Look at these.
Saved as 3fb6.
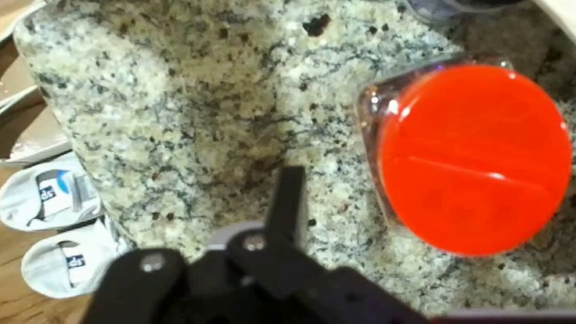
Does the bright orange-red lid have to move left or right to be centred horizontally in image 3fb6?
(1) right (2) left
(2)
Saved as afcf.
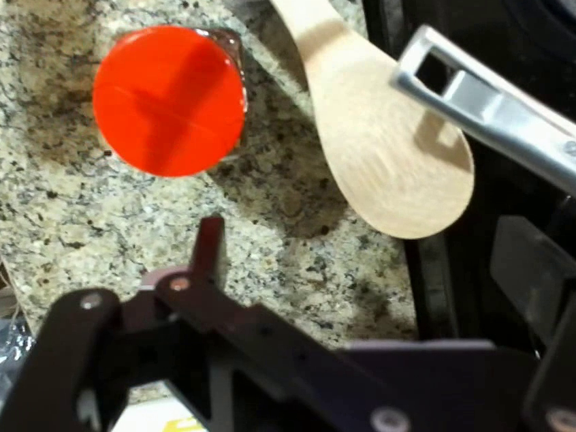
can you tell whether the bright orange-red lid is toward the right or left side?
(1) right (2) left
(2)
